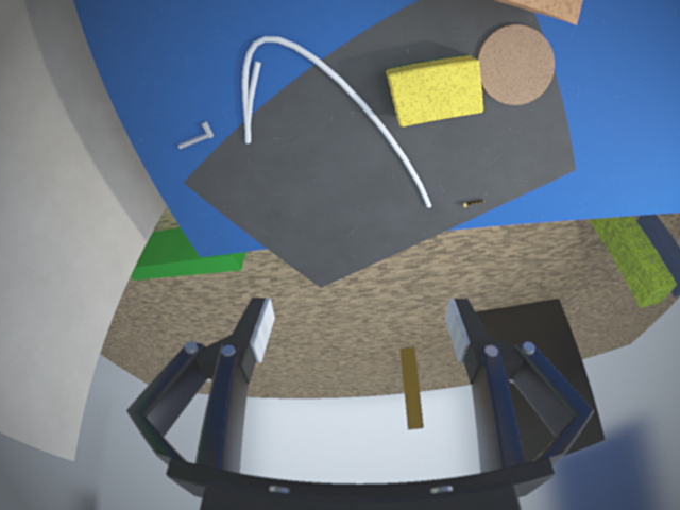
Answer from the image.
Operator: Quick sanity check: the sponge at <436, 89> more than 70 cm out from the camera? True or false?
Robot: false
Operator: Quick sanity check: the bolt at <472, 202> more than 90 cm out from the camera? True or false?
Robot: false
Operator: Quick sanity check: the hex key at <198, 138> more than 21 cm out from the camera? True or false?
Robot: true
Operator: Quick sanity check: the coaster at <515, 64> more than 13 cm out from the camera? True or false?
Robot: true
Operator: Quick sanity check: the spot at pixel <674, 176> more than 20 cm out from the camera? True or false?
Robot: true
